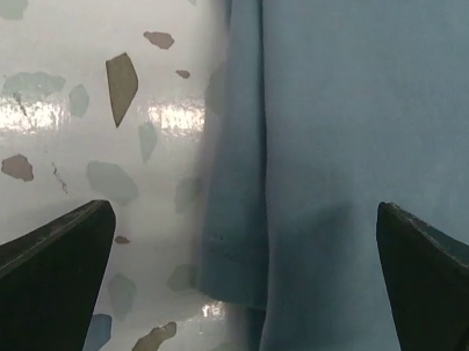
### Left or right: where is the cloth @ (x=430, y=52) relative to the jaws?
Looks like right.

